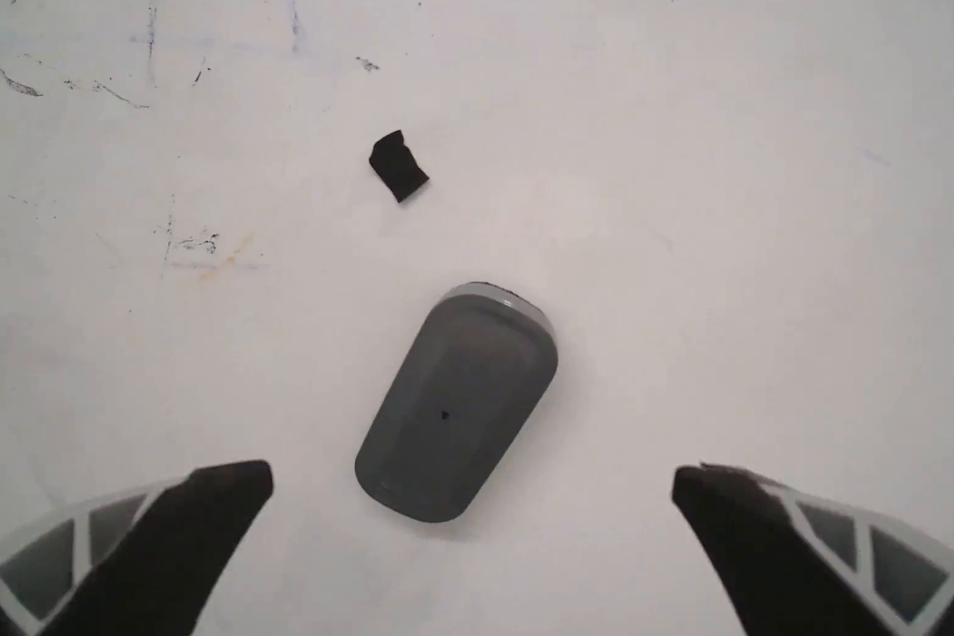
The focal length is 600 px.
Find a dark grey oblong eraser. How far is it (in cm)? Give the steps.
Position in the image: (476, 370)
Endpoints: (398, 371), (514, 436)
Apparent span = √((514 − 398)² + (436 − 371)²) = 133 px
Physical span ≈ 5.7 cm
Distance from the camera = focal length × physical span ÷ apparent span = 600 × 5.7 ÷ 133 = 25.7 cm
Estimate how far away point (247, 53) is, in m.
0.23
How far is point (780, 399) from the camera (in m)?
0.26
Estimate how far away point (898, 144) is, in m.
0.21
